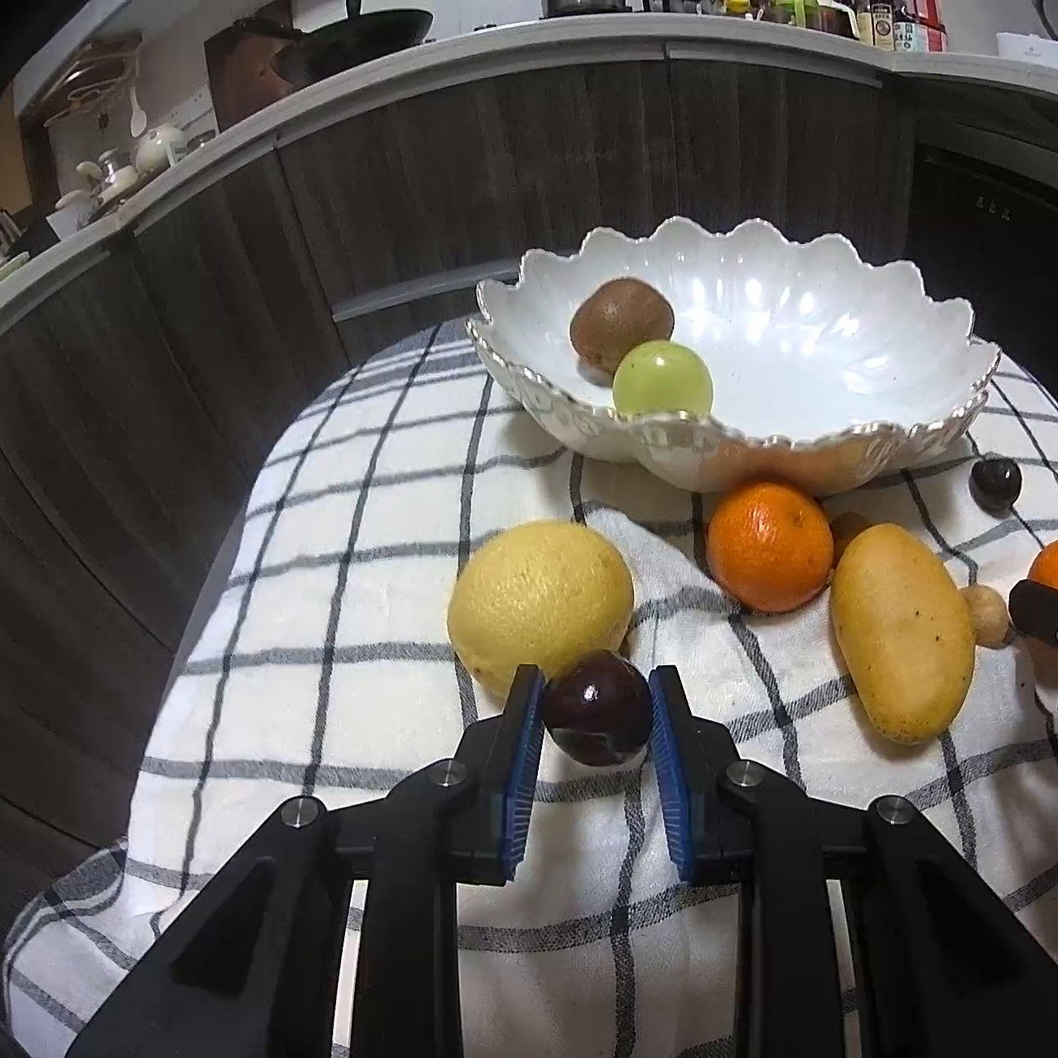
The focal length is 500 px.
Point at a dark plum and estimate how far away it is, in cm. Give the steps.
Pixel: (598, 707)
Endpoints: (558, 746), (646, 679)
Apparent size = sqrt((646 - 558)^2 + (746 - 679)^2) = 111 px
Actual size ≈ 2.5 cm
Depth = focal length * actual size / apparent size = 500 * 2.5 / 111 = 11.3 cm
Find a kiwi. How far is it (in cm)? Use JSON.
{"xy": [620, 320], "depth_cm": 25.3}
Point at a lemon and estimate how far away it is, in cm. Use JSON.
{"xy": [539, 607], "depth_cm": 13.3}
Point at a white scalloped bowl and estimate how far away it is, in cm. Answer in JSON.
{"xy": [911, 350], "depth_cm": 24.6}
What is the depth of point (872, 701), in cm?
13.2
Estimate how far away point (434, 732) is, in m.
0.160
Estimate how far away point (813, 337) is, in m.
0.301
